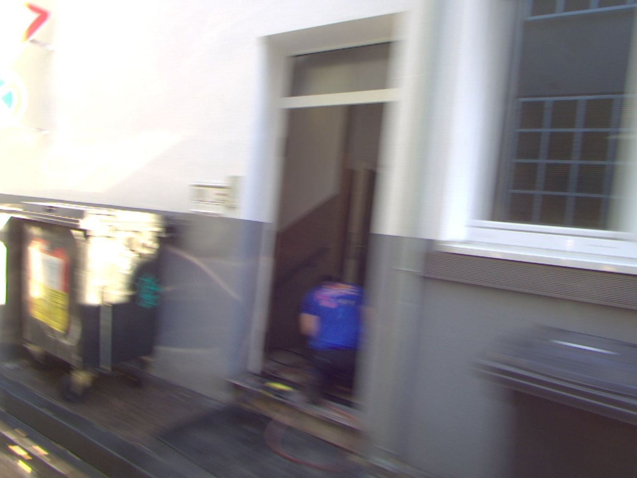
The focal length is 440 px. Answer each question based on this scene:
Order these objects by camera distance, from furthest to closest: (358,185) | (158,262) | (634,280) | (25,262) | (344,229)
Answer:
(358,185)
(344,229)
(25,262)
(158,262)
(634,280)

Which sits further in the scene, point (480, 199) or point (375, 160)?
point (375, 160)

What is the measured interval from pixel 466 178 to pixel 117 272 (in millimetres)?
2484

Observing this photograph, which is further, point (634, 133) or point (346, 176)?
point (346, 176)

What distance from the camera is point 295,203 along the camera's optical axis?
5141mm

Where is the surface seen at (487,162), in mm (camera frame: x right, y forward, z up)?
(1044, 2692, 454)

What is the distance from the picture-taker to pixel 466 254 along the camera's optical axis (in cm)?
243

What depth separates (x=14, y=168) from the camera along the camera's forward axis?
211 inches

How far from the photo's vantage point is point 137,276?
11.0 ft

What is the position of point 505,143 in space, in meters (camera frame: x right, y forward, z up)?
(1.13, 2.63, 0.55)

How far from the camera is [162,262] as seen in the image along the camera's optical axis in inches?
139

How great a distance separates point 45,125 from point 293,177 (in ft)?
9.09

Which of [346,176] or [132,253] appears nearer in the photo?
[132,253]

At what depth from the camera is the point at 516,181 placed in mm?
2572

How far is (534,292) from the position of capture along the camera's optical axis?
2.23 meters

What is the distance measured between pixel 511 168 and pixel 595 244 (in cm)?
61

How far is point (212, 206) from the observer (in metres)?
3.54

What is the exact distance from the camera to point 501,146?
2579mm

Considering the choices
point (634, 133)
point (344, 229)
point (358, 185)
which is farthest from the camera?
point (358, 185)

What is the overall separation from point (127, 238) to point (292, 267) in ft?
7.28

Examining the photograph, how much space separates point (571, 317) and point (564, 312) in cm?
4

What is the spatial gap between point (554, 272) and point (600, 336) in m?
0.35

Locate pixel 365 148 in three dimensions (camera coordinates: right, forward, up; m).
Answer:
(0.66, 6.09, 1.20)
